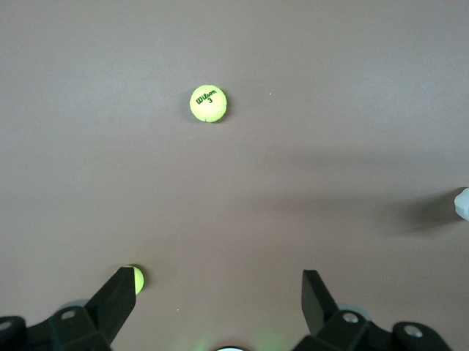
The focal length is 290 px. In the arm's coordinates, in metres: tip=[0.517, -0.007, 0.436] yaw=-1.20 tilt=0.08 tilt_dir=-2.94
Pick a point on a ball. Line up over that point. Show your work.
Ball: at (207, 104)
Spot straight below the gripper: (234, 174)
Offset right in the image ≈ -0.044 m
Offset up in the image ≈ 0.138 m
Image right, in the arm's axes = (cos(yaw), sin(yaw)) = (cos(-1.20), sin(-1.20)) = (0.362, -0.932)
Image up, in the arm's axes = (-sin(yaw), cos(yaw)) = (0.932, 0.362)
Move = offset right × image right + offset up × image up = -0.044 × (0.362, -0.932) + 0.138 × (0.932, 0.362) = (0.113, 0.091) m
Target = tip + move = (0.517, -0.007) + (0.113, 0.091) = (0.630, 0.084) m
Distance to move = √(0.113² + 0.091²) = 0.145 m
Already lined up (within 0.02 m)? 0.145 ≥ 0.02, so no
